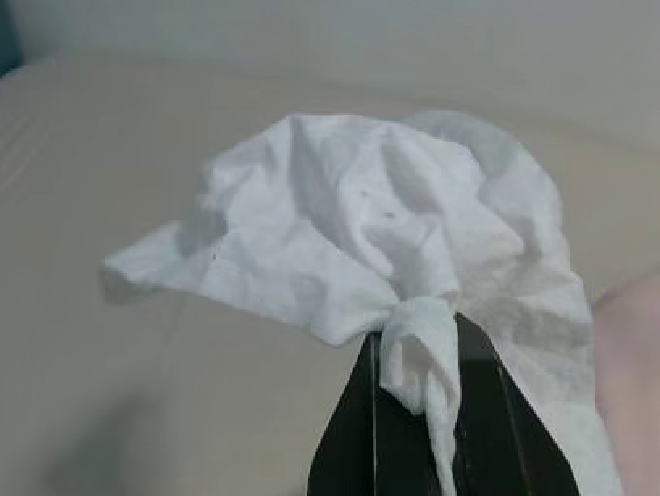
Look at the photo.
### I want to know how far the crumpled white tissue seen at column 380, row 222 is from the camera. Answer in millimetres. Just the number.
128

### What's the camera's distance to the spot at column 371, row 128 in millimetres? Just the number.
144

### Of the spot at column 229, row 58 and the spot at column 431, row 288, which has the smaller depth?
spot at column 431, row 288

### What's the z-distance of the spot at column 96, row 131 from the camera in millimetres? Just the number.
783

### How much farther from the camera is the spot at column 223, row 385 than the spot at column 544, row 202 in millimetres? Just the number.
375

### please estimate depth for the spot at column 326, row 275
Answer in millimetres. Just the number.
118

